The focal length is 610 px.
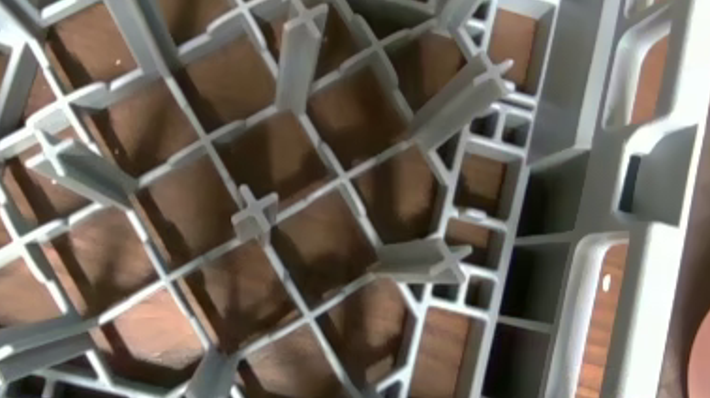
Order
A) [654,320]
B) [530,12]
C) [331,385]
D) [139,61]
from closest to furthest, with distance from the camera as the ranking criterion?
[654,320]
[139,61]
[331,385]
[530,12]

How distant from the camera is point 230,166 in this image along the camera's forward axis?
0.807 ft

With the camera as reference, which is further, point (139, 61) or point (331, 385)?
point (331, 385)

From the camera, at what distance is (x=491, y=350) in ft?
0.81

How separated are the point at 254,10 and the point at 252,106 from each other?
0.123 ft

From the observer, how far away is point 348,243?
25.0cm

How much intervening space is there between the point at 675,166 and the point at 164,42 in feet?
0.55

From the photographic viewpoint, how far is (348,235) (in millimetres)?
250

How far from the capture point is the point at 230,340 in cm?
24.1

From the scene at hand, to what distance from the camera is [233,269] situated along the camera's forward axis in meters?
0.24

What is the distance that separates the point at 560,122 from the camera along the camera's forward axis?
23.6 cm

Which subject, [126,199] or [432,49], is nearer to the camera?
[126,199]

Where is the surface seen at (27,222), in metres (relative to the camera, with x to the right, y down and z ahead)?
(-0.129, 0.009, 0.233)

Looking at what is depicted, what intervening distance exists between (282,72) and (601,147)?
0.11 m

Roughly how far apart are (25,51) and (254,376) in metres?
0.16

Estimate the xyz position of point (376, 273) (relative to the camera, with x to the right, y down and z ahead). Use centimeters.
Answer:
(0.8, 2.8, 23.1)

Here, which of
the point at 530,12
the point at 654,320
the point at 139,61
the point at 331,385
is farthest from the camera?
the point at 530,12

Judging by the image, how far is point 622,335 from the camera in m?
0.16

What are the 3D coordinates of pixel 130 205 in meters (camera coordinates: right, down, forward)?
(-0.088, 0.003, 0.234)

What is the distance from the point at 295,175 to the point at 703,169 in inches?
7.08

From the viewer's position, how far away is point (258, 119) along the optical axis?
0.24 meters

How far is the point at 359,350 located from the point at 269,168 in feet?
0.27

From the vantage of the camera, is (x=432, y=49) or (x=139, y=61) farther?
(x=432, y=49)
